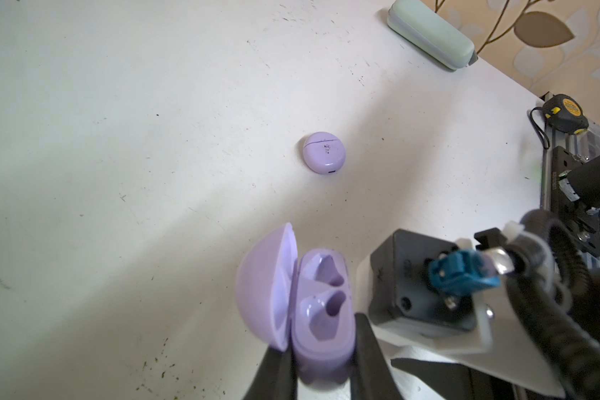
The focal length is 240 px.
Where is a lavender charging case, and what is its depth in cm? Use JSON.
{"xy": [293, 296], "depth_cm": 8.6}
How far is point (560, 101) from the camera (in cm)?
47.9
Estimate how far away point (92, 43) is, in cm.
27.1
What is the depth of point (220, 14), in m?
0.359
